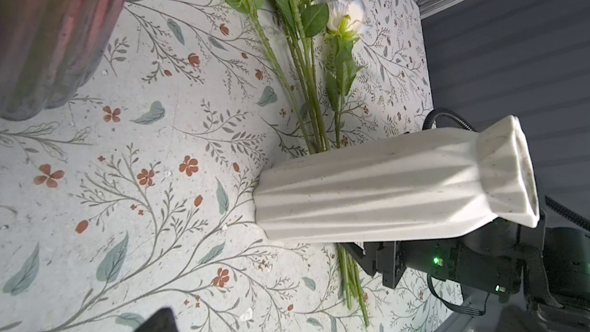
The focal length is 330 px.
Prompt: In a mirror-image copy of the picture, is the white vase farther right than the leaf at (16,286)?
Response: No.

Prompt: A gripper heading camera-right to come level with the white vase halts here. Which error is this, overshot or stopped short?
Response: Stopped short.

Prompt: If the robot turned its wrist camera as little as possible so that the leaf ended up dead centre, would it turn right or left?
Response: Left.

